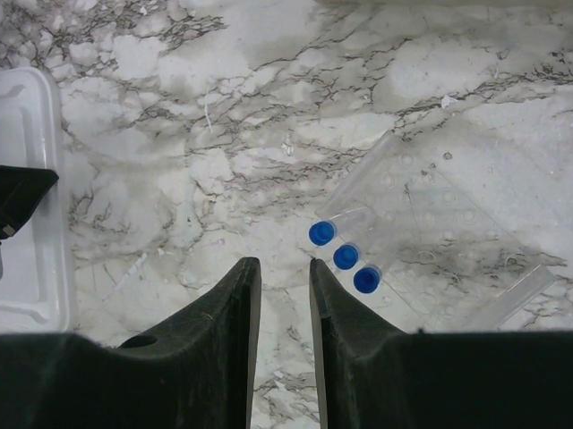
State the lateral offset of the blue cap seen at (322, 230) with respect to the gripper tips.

19 mm to the right

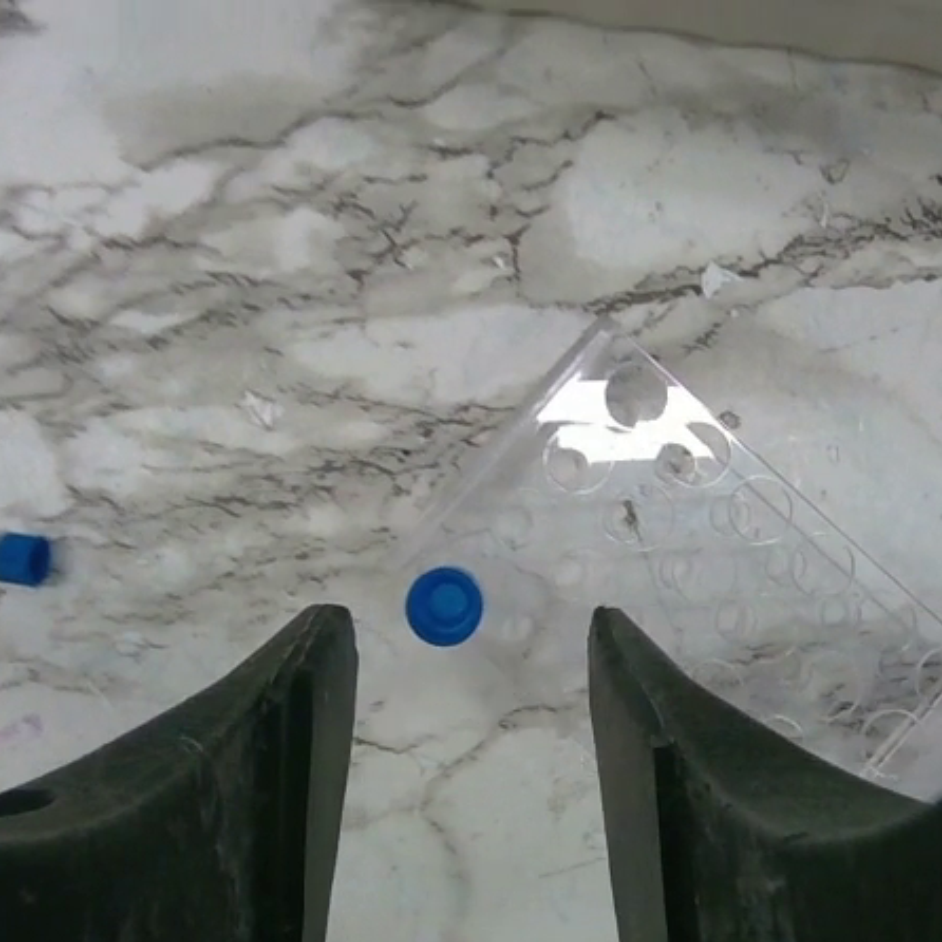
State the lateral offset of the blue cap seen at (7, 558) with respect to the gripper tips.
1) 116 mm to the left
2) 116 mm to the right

1) 116 mm to the left

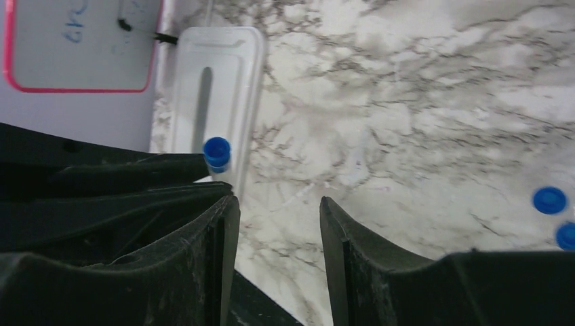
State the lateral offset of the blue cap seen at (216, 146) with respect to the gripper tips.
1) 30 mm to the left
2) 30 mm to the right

1) 30 mm to the left

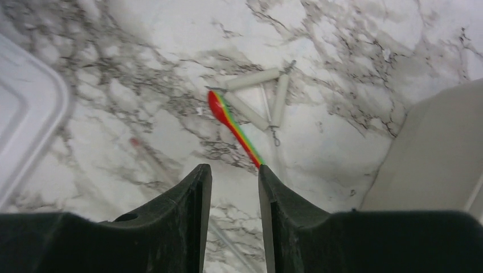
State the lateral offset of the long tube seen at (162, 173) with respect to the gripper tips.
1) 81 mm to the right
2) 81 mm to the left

2) 81 mm to the left

